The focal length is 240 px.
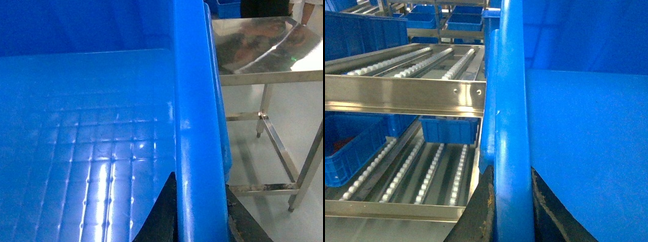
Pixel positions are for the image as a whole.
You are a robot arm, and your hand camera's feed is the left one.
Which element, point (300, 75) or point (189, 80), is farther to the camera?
point (300, 75)

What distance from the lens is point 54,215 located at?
0.752 feet

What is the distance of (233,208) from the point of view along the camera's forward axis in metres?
0.076

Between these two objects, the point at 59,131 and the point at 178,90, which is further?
the point at 59,131

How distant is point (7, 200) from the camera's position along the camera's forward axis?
0.788 ft

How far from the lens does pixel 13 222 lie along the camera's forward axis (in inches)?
9.06

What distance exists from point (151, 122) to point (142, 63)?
0.081 m

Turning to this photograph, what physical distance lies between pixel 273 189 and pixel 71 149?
1.114 m

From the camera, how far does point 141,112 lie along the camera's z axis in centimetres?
27.3

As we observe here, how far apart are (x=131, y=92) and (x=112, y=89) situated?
0.023 m

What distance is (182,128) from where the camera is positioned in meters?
0.086

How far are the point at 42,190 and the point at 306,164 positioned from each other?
3.518 ft

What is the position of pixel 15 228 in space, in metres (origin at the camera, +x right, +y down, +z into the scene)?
(-0.133, 0.099, 0.227)

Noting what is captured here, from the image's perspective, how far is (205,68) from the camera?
3.79 inches

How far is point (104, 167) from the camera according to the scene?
248 mm

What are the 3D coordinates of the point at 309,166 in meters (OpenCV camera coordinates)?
(0.619, 0.193, 0.991)
